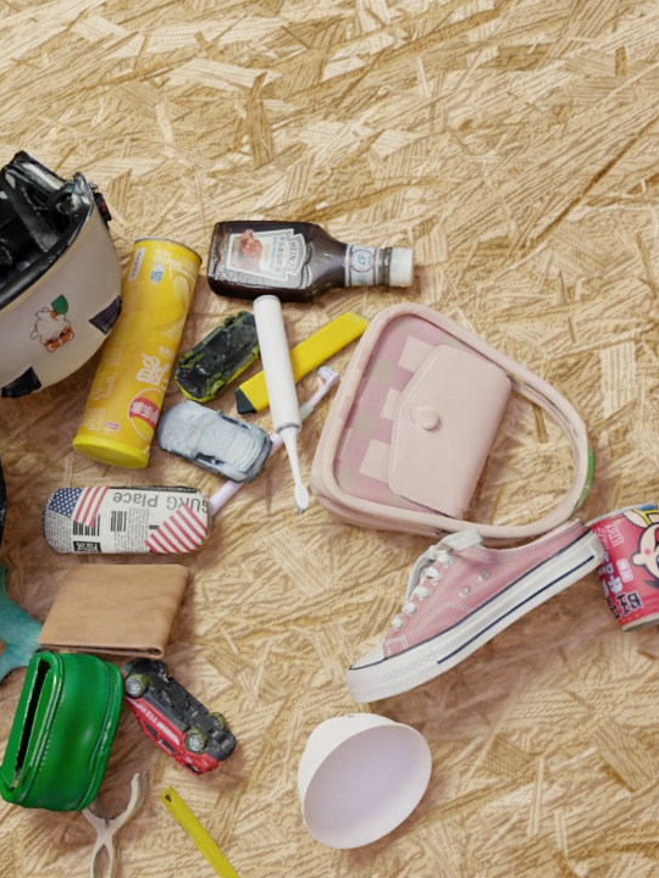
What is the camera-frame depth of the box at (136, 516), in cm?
103.0
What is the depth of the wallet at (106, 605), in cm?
99.0
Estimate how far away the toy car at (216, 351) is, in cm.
106.4
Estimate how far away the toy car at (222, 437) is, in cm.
103.1
